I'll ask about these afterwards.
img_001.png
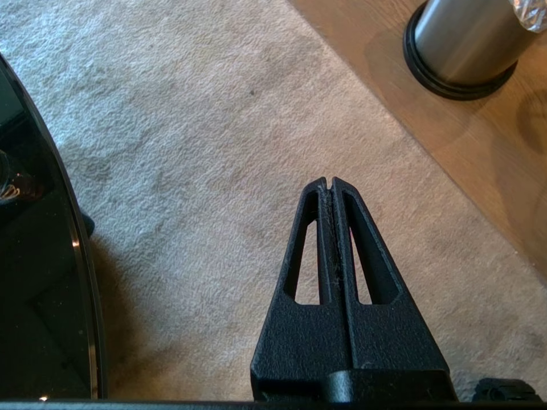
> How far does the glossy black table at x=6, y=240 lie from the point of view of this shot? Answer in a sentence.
From the viewpoint of this photo, the glossy black table at x=6, y=240 is 25.7 cm away.
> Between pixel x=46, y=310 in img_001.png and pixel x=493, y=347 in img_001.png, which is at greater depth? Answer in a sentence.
Of the two, pixel x=46, y=310 in img_001.png and pixel x=493, y=347 in img_001.png, the farther is pixel x=493, y=347 in img_001.png.
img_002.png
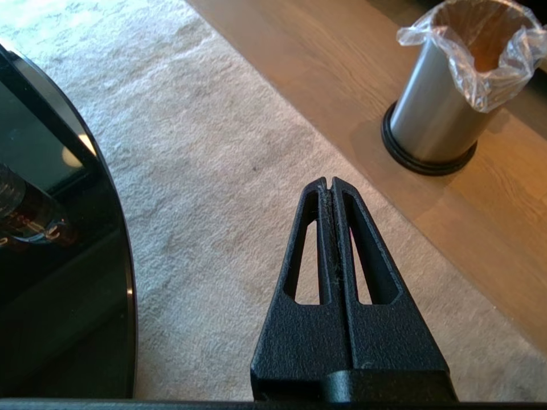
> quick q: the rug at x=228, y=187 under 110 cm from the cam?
yep
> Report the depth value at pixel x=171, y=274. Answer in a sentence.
The camera sees pixel x=171, y=274 at a depth of 76.6 cm.
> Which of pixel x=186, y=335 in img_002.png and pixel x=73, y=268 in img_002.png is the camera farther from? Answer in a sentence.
From the camera's viewpoint, the farther of pixel x=186, y=335 in img_002.png and pixel x=73, y=268 in img_002.png is pixel x=186, y=335 in img_002.png.
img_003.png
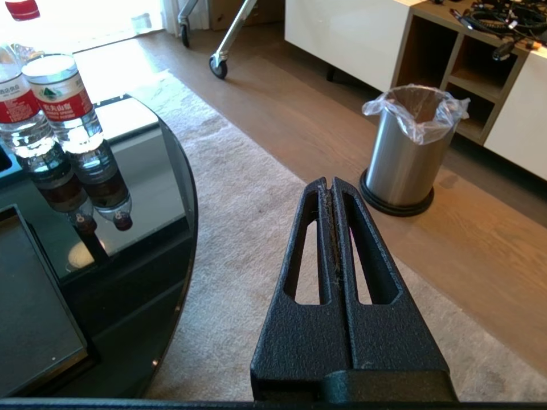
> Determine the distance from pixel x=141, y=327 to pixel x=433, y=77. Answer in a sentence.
Pixel x=141, y=327 and pixel x=433, y=77 are 130.5 cm apart.
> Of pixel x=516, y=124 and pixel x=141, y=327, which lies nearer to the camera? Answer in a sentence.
Measured from the camera, the closer of pixel x=516, y=124 and pixel x=141, y=327 is pixel x=141, y=327.
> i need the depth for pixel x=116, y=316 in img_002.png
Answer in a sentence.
Pixel x=116, y=316 in img_002.png is at a depth of 30.9 cm.
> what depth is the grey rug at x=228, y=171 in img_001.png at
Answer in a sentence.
In camera coordinates, the grey rug at x=228, y=171 in img_001.png has a depth of 71.3 cm.
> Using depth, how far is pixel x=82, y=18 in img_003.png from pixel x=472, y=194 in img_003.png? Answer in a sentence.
The direct distance between pixel x=82, y=18 in img_003.png and pixel x=472, y=194 in img_003.png works out to 189.0 cm.
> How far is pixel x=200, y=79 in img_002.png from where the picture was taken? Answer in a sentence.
Pixel x=200, y=79 in img_002.png lies at roughly 98.0 cm from the camera.
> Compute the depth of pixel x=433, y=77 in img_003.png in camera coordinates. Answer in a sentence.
The camera sees pixel x=433, y=77 in img_003.png at a depth of 131.4 cm.
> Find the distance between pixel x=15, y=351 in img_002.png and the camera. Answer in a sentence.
Pixel x=15, y=351 in img_002.png sits 30.4 cm from the camera.
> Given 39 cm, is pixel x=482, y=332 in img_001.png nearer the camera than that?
nope
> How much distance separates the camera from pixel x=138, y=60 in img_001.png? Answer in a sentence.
The scene depth at pixel x=138, y=60 in img_001.png is 76.6 cm.
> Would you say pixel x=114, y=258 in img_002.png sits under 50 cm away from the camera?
yep
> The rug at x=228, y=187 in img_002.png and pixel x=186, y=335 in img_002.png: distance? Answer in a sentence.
Measured point to point, the rug at x=228, y=187 in img_002.png and pixel x=186, y=335 in img_002.png are 32.1 cm apart.
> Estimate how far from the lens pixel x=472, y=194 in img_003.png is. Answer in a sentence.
The z-distance from the camera to pixel x=472, y=194 in img_003.png is 113.1 cm.
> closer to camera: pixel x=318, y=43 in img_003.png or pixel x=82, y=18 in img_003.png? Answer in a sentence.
For pixel x=318, y=43 in img_003.png versus pixel x=82, y=18 in img_003.png, closer to the camera is pixel x=318, y=43 in img_003.png.
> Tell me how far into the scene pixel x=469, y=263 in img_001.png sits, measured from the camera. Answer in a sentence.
The camera sees pixel x=469, y=263 in img_001.png at a depth of 65.6 cm.
